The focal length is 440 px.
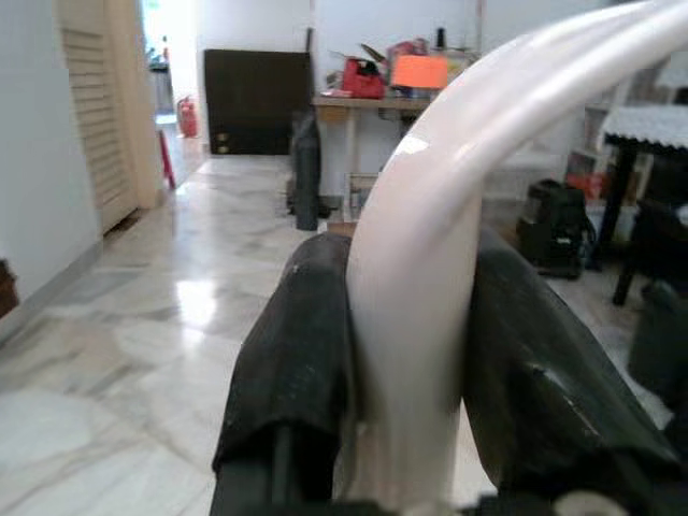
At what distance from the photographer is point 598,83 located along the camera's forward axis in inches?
3.13

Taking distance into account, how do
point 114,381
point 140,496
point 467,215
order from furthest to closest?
point 114,381 → point 140,496 → point 467,215

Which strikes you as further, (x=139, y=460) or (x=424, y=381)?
(x=139, y=460)

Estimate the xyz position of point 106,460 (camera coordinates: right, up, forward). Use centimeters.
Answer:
(-51.2, -45.5, 93.8)

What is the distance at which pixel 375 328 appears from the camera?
6.7cm

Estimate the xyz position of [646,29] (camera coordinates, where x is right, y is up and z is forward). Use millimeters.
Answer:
(53, 39, 77)

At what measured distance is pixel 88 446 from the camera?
968 mm

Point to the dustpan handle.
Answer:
[429,215]

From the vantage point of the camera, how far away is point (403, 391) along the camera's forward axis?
7.0 centimetres

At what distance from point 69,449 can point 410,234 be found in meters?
1.18

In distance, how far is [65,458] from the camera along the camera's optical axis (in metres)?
0.94

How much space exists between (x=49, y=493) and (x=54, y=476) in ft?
0.12

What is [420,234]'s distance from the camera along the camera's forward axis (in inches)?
2.39

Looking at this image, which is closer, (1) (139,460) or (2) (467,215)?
(2) (467,215)

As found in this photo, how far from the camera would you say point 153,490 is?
879 mm

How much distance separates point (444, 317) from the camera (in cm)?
6.5

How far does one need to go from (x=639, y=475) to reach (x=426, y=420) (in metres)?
0.03
